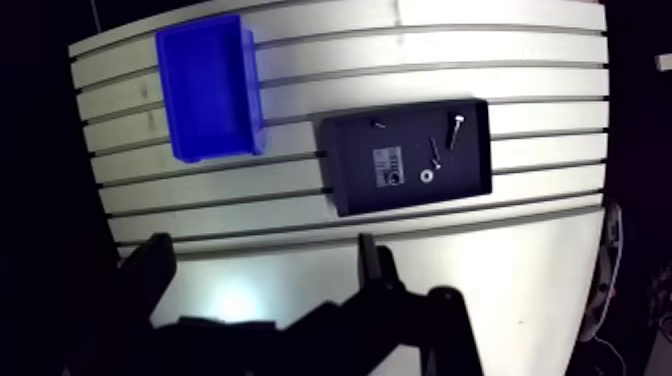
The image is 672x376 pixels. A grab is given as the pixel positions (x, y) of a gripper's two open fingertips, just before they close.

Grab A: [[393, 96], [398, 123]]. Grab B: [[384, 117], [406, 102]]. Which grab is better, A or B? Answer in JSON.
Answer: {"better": "A", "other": "slips"}

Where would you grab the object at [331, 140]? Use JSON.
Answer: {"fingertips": [[403, 97], [406, 120]]}

